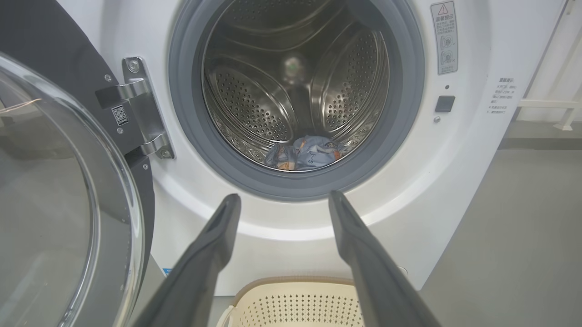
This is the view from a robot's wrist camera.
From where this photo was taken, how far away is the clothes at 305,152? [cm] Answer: About 45 cm.
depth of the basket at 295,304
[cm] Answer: Close to 44 cm.
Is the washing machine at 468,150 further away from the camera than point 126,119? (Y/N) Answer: Y
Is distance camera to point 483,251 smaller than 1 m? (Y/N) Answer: Y
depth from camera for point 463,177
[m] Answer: Maybe 0.33 m.
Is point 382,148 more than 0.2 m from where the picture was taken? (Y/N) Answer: Y
